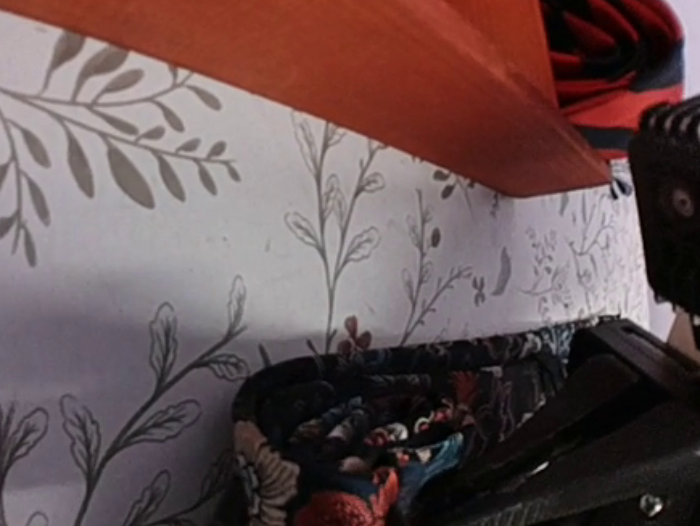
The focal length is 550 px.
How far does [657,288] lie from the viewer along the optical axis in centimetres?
13.3

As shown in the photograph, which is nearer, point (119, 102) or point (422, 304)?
point (119, 102)

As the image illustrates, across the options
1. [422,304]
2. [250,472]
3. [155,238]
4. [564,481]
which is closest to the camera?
[250,472]

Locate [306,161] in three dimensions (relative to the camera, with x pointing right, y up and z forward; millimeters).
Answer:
(-11, 25, 135)

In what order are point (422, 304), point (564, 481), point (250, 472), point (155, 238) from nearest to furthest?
point (250, 472) → point (155, 238) → point (564, 481) → point (422, 304)

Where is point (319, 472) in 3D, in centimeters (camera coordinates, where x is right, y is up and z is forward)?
(-0.4, -2.9, 7.3)

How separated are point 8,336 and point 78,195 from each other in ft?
0.09

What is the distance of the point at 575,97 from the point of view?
0.16 m

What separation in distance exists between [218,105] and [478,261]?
0.434ft

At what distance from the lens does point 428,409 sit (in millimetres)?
124

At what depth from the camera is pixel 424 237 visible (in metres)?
0.18

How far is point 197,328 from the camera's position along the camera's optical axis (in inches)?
4.13

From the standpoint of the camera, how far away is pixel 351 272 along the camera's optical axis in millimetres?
147

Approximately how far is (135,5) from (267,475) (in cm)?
7.8

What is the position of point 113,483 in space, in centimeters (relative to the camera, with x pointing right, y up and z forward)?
(-4.1, -4.0, 8.6)

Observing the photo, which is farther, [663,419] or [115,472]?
[663,419]

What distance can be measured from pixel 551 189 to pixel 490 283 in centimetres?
5.3

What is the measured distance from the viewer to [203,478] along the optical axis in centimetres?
10.2

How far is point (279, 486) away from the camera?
7.3cm

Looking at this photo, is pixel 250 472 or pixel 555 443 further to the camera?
pixel 555 443

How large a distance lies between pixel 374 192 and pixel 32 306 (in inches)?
4.03

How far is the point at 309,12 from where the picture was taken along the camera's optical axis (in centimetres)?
8.6

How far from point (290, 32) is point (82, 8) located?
38mm
